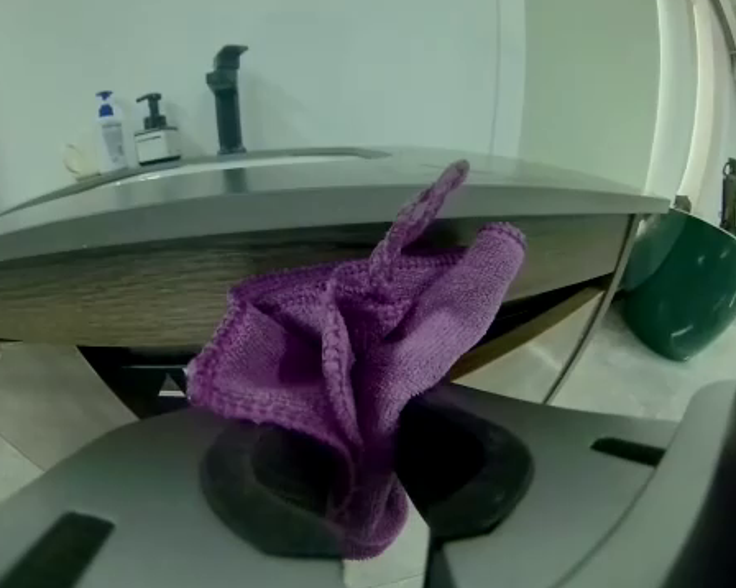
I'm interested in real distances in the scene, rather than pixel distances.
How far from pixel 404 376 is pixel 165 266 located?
9.5 centimetres

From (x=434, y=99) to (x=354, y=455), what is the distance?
63.5 centimetres

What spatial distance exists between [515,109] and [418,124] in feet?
0.988

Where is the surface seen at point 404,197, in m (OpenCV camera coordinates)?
(0.014, -0.035, 0.086)

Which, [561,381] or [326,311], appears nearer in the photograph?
[326,311]

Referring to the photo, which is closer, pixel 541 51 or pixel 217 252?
pixel 217 252

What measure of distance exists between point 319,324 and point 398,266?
3.5cm

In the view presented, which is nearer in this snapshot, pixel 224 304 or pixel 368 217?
pixel 368 217

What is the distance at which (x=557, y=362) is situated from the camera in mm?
216

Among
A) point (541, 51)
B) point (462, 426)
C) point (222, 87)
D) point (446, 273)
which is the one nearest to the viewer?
point (462, 426)

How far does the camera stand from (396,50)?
367 millimetres

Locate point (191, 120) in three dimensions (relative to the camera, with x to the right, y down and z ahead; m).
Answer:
(-0.355, -0.336, 0.349)

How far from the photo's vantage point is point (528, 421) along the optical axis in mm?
62

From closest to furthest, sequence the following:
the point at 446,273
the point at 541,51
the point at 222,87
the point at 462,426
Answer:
the point at 462,426, the point at 446,273, the point at 222,87, the point at 541,51

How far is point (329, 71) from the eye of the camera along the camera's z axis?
36.8 cm

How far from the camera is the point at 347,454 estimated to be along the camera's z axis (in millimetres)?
85

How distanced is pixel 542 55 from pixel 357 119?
1.929 feet

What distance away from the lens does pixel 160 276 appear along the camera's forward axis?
0.257ft

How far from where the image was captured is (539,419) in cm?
6.2

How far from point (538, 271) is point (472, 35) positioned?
642 mm

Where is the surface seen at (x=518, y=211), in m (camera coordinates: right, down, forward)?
(0.060, -0.031, 0.086)

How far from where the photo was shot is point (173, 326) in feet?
0.305

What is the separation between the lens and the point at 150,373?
0.432 feet
